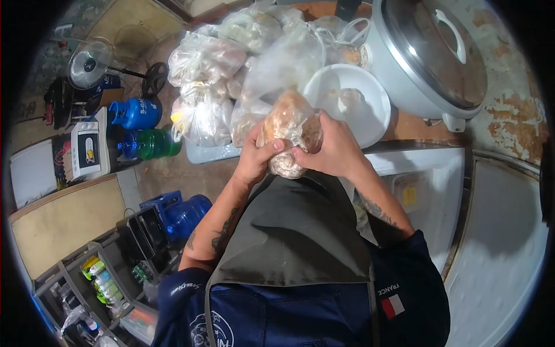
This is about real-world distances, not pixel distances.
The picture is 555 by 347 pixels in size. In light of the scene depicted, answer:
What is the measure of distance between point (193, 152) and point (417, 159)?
2.833ft

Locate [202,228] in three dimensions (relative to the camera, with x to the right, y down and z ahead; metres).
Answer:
(-0.157, 0.093, 0.326)

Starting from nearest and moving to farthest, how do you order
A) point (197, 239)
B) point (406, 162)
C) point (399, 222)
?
point (399, 222) → point (197, 239) → point (406, 162)

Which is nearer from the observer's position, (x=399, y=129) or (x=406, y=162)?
(x=399, y=129)

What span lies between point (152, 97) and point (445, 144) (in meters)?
2.472

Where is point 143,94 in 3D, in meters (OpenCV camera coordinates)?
(-1.575, -1.002, 1.417)

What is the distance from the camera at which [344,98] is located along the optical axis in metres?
0.489

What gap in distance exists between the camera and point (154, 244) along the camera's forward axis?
109.5 centimetres

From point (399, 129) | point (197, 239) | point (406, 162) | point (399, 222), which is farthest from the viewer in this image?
point (406, 162)

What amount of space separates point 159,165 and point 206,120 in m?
1.491

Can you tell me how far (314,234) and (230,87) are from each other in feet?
1.631

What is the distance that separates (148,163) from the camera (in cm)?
160.0

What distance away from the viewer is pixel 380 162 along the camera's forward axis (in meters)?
0.536

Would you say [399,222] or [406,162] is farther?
[406,162]

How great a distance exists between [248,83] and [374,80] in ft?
1.294

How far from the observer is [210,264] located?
0.294 meters

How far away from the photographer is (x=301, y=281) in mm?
179

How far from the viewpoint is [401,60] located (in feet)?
0.889

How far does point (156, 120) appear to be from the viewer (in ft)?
4.868

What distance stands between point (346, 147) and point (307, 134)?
71 millimetres

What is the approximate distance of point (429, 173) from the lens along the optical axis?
2.072 feet

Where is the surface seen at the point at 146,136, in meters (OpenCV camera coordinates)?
(-1.053, -0.355, 1.082)
